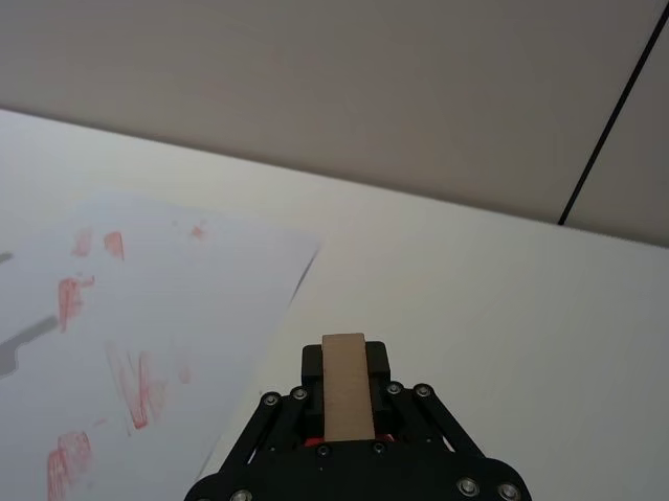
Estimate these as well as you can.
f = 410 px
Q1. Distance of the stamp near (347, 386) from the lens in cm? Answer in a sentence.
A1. The range from the camera to the stamp near (347, 386) is 14.9 cm.

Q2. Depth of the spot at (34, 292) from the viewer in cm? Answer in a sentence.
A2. The distance from the camera to the spot at (34, 292) is 27.6 cm.

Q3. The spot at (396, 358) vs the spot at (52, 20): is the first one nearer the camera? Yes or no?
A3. yes

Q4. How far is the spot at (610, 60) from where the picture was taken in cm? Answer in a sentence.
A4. In this image, the depth of the spot at (610, 60) is roughly 26.0 cm.

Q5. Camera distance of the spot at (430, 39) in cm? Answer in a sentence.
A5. The range from the camera to the spot at (430, 39) is 29.0 cm.

